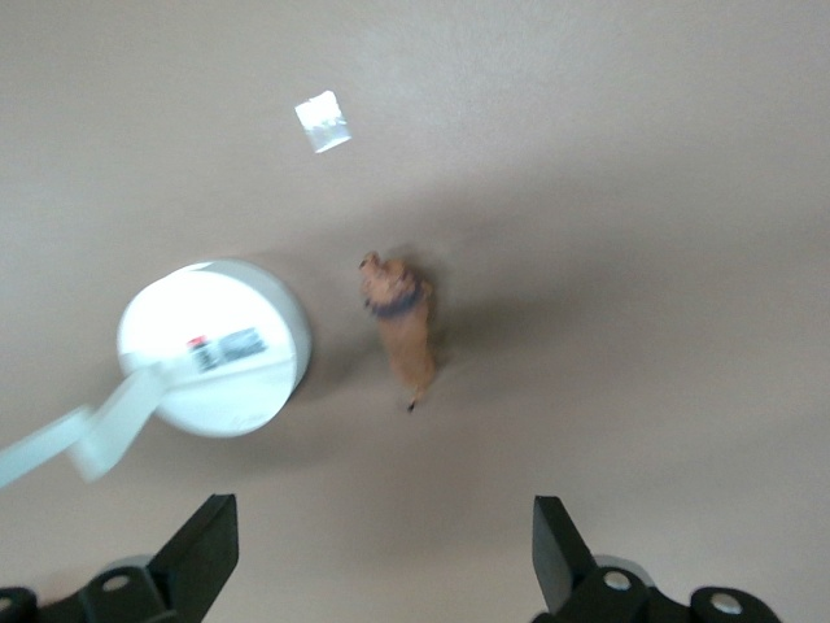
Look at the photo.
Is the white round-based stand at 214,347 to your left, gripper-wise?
yes

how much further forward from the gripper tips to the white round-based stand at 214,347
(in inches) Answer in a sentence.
To be level with the white round-based stand at 214,347, the gripper must still advance 6.9 inches.

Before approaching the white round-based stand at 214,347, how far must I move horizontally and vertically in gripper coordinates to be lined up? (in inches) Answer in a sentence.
To line the gripper up with the white round-based stand at 214,347 in its own frame, it should move 5.0 inches to the left and 1.1 inches up.

